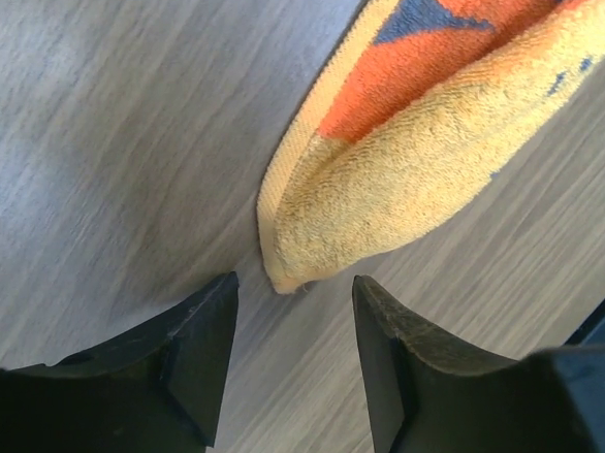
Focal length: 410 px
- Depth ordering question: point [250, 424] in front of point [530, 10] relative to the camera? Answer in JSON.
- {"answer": false}
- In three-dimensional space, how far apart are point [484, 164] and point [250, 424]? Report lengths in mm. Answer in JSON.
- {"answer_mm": 150}
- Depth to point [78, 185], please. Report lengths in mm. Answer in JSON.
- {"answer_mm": 121}
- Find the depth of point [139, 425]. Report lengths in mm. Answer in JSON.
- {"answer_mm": 64}
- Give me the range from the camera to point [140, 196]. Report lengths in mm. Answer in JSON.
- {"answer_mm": 128}
